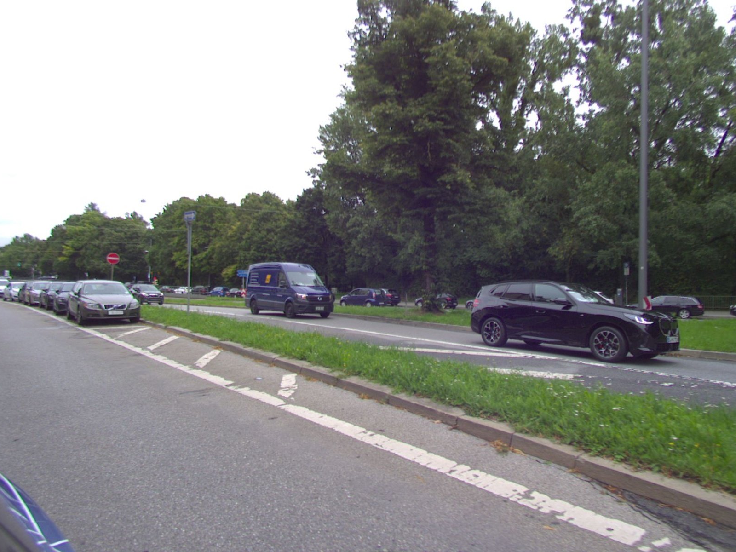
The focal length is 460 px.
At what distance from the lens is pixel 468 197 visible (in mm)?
18669

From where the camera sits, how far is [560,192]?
40758 millimetres

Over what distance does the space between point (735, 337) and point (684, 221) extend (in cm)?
2779

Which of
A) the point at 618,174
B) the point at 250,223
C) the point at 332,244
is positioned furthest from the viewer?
the point at 250,223

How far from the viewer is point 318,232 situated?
6226cm

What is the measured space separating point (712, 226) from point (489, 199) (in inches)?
906

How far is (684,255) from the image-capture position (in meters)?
34.0

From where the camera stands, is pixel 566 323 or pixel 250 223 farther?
pixel 250 223

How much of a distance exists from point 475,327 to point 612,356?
324 centimetres

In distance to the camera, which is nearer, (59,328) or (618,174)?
(59,328)

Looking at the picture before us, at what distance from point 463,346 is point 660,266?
2977 centimetres

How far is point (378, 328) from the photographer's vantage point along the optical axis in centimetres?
1631

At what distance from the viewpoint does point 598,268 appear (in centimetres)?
4415

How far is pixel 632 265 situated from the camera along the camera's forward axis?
127ft

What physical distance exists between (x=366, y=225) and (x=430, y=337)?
3680cm

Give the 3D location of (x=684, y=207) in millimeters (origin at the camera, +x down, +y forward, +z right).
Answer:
(-4999, 33479, 23705)

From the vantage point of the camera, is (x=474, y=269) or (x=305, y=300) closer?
(x=305, y=300)

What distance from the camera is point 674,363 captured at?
871 centimetres

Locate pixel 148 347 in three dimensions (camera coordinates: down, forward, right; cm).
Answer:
(146, 996, -465)

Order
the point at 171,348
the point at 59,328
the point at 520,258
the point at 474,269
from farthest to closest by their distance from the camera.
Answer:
the point at 474,269 > the point at 520,258 > the point at 59,328 > the point at 171,348

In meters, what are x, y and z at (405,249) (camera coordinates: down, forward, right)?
(-2.76, 48.77, 4.07)

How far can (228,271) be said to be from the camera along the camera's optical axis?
249 feet

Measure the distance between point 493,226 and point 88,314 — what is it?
54.5 ft
